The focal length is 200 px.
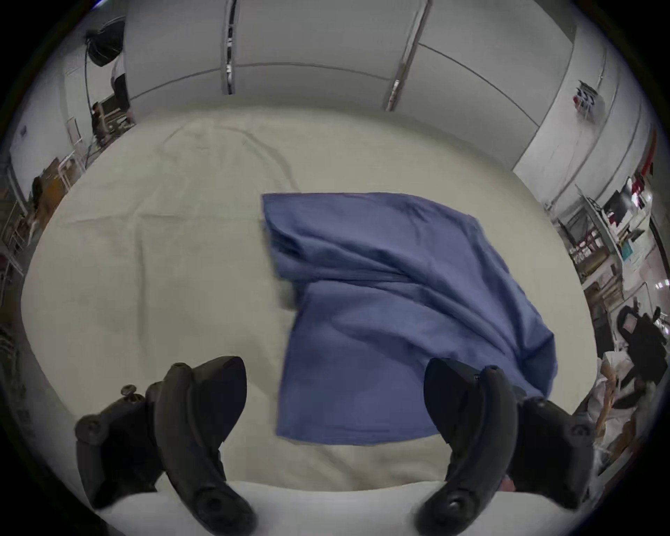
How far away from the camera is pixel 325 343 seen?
0.172 metres

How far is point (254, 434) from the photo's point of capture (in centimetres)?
12.0

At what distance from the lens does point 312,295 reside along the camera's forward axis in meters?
0.184

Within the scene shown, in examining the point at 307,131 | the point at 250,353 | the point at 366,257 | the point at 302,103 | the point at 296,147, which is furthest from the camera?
the point at 302,103

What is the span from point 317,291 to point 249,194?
0.562ft

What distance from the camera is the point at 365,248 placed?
0.675 feet

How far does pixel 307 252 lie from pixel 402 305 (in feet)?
0.359

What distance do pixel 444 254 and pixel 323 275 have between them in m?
0.165

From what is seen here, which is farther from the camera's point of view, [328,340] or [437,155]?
[437,155]

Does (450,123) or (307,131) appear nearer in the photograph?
(307,131)

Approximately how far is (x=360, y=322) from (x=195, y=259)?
191 mm

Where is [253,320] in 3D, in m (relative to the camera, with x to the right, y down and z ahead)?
(-0.076, 0.049, 0.171)

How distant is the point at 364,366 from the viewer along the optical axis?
6.55 inches

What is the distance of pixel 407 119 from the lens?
2.087 ft

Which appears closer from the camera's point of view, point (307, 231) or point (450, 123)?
point (307, 231)

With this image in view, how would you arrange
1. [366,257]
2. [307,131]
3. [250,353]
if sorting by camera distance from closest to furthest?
1. [250,353]
2. [366,257]
3. [307,131]

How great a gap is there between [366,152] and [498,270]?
32.7 cm

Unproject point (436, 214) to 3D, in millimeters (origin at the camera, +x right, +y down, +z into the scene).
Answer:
(161, -86, 282)

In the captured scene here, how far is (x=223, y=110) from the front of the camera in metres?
0.428

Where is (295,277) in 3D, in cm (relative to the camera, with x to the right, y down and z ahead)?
(-3.9, 0.9, 19.4)

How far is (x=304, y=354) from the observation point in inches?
6.44

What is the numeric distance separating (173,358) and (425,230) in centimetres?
34.0

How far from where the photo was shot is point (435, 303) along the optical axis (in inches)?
7.84
